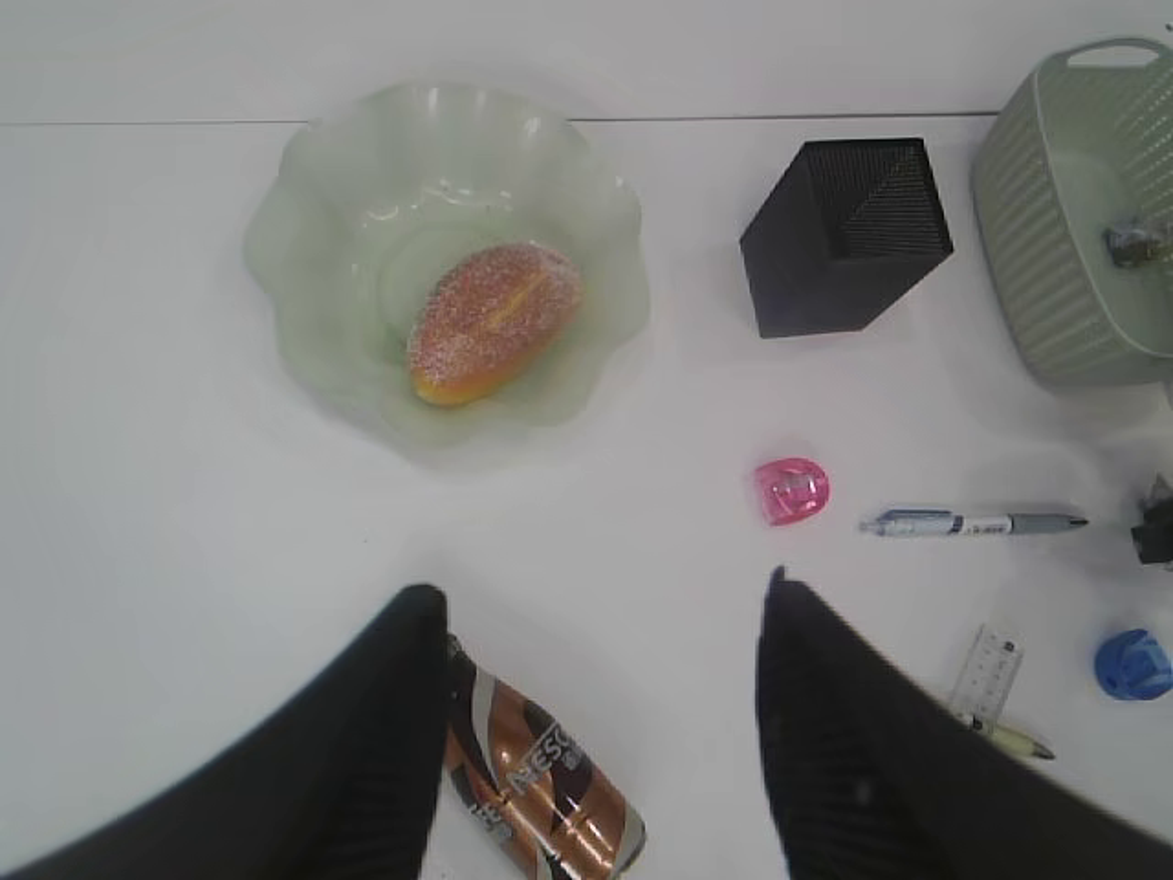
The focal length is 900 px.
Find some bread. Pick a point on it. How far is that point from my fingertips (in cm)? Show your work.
Where the fingertips would meet: at (604, 646), depth: about 12.0 cm
Bread: at (495, 312), depth: about 47.6 cm
Ahead = object depth - fingertip depth = 47.6 - 12.0 = 35.6 cm
Right of the fingertips: about -5.1 cm
Down from the fingertips: about -8.3 cm
Total distance = sqrt(ahead^2 + right^2 + down^2) = sqrt(35.6^2 + (-5.1)^2 + (-8.3)^2) = 36.9 cm
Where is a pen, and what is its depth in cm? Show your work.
Pixel: (898, 523)
Edges: (862, 523), (1087, 523)
Size in pixels = 1087 - 862 = 225 px
True size: about 14.2 cm
Depth = focal length * true size / size in pixels = 900 * 14.2 / 225 = 56.8 cm
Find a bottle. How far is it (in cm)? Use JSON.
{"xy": [523, 778], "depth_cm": 41.4}
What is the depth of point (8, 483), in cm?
47.0
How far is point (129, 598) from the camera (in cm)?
46.3
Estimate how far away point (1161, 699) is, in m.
0.538
